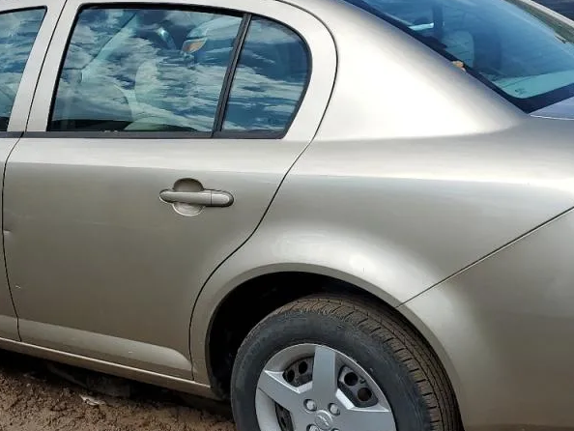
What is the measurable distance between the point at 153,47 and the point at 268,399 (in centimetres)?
121

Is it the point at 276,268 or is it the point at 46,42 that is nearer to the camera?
the point at 276,268

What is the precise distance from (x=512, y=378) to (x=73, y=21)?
1937 mm

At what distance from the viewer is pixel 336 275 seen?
2.87 metres

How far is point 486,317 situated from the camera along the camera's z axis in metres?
2.70

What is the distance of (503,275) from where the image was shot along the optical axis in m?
2.66

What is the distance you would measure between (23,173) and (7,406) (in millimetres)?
1066

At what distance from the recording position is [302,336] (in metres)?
2.97

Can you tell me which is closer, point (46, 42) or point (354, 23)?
point (354, 23)

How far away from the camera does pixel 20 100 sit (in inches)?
143

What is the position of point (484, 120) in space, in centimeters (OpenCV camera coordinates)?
(52, -25, 280)

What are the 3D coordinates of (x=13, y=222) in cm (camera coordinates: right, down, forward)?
(-95, 2, 355)

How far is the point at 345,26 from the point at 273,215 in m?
0.59

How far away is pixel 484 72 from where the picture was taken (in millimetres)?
3057

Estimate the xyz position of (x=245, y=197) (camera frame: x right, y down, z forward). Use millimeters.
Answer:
(-120, -52, 3010)

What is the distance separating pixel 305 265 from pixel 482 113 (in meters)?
0.63

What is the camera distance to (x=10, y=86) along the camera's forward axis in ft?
12.2

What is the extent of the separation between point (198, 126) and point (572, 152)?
3.77ft

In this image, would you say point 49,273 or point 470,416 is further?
point 49,273

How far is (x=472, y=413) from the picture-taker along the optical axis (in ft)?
9.22

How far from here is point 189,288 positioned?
318cm
